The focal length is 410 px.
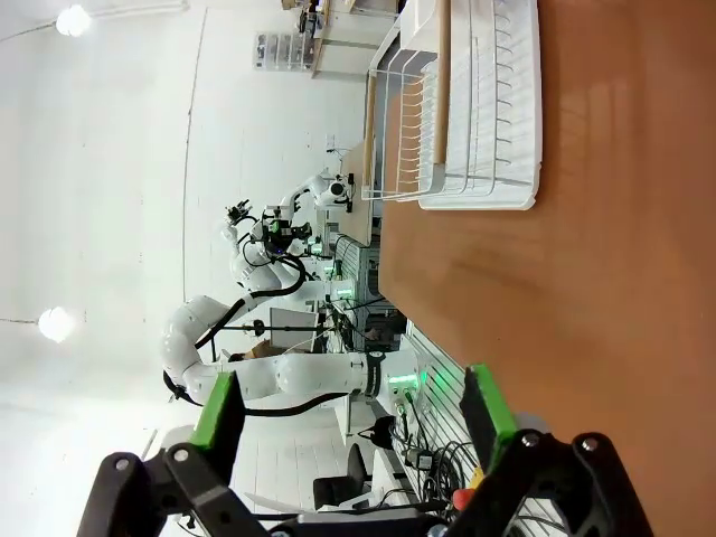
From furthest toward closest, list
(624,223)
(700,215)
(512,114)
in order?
(512,114) > (624,223) > (700,215)

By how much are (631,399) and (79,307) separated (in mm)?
6548

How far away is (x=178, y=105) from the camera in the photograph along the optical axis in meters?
5.007

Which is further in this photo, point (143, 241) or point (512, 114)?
point (143, 241)

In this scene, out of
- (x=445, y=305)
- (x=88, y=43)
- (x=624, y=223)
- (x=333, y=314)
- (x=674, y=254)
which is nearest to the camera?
(x=674, y=254)

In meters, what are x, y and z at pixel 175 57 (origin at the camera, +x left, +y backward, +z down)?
(2.636, -4.833, -3.133)

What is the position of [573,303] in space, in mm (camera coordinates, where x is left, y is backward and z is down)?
(-236, -403, 31)

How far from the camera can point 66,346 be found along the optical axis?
16.730ft

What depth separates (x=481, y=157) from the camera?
0.605 meters

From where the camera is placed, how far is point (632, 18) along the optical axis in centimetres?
27.6

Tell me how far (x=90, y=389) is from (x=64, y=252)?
2.059 metres

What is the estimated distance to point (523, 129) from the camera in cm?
47.9

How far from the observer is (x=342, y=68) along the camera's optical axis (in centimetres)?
551.3

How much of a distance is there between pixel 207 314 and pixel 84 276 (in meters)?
5.331

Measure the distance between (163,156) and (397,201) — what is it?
5.138 meters

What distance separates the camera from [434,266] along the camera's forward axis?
80.6cm

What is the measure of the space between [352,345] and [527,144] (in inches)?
74.34

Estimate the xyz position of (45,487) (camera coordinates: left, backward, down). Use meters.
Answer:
(3.418, -3.015, 2.306)

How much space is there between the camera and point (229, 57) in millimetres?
5065

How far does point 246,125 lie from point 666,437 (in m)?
5.853

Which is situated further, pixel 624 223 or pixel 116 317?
pixel 116 317

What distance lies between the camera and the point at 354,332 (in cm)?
222.4
